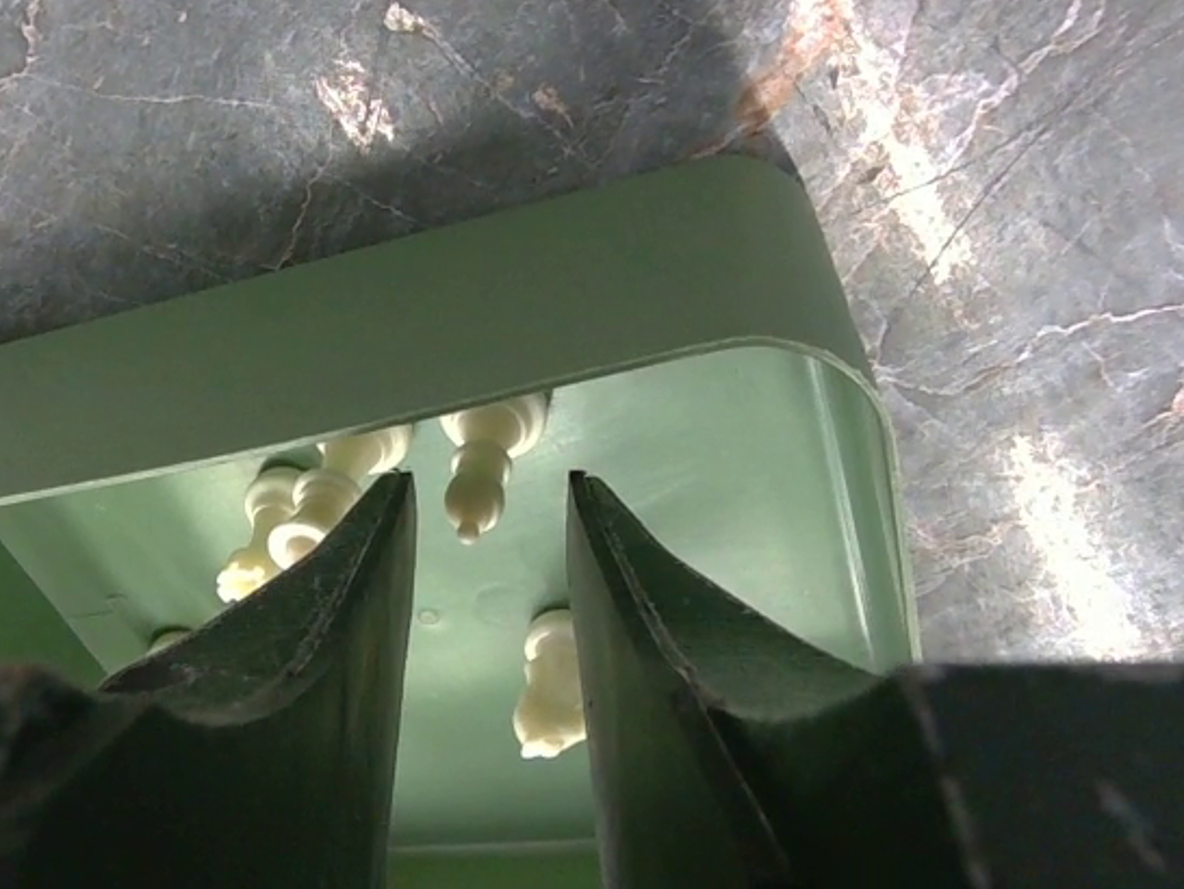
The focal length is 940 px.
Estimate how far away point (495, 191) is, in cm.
15.4
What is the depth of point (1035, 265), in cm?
14.6
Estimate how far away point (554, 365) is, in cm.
10.2
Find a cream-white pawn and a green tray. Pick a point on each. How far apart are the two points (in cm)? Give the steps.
Cream-white pawn: pixel (549, 714), depth ≈ 18.5 cm
Green tray: pixel (50, 475), depth ≈ 12.4 cm
Gap in the image plane ≈ 8.9 cm
Depth gap = 18.5 - 12.4 = 6.1 cm
Total distance = sqrt(gap in the image plane^2 + depth gap^2) = sqrt(8.9^2 + 6.1^2) = 10.8 cm
